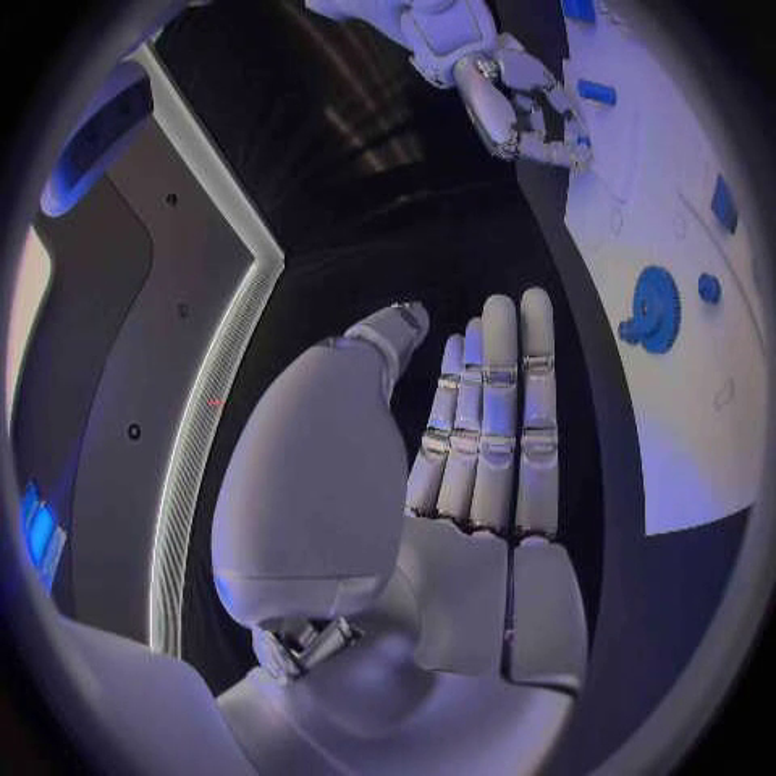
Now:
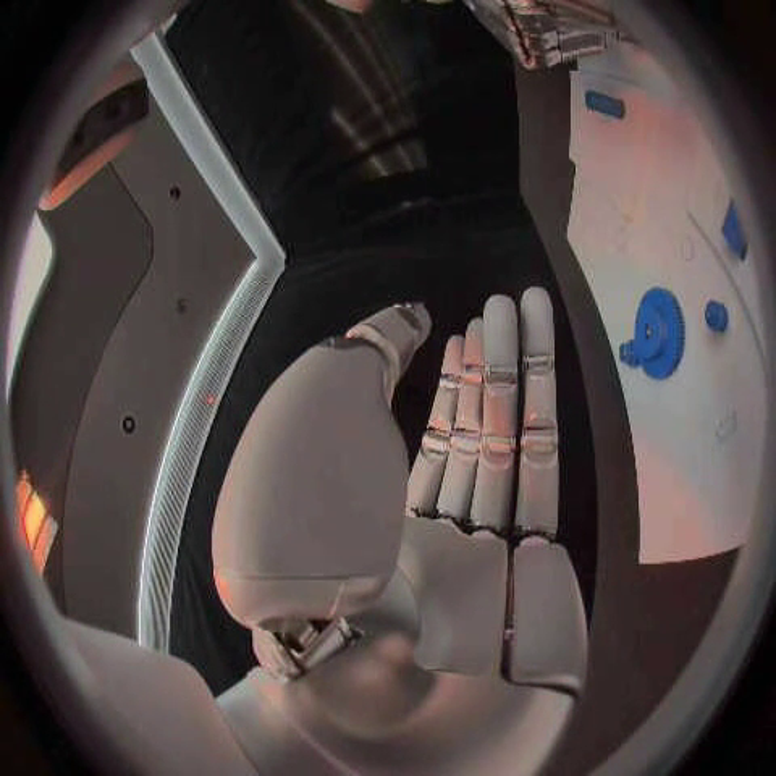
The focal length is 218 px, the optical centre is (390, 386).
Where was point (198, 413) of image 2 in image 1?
[202, 416]
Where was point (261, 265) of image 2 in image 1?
[260, 266]
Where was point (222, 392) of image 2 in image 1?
[226, 394]
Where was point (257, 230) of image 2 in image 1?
[255, 231]
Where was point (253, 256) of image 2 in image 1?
[251, 257]
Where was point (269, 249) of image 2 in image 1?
[267, 250]
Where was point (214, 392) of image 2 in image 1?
[218, 394]
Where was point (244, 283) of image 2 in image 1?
[244, 285]
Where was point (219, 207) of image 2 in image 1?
[216, 211]
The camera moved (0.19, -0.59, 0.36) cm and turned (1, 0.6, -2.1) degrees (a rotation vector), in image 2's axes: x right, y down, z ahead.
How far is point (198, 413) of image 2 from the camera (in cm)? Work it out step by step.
Same point in image 1: (202, 416)
Lens distortion: too large to triangulate
Depth by eye ≈ 105.2 cm
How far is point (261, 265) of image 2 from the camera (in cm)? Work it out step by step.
Same point in image 1: (260, 266)
Lens distortion: too large to triangulate
Depth by eye ≈ 141.4 cm
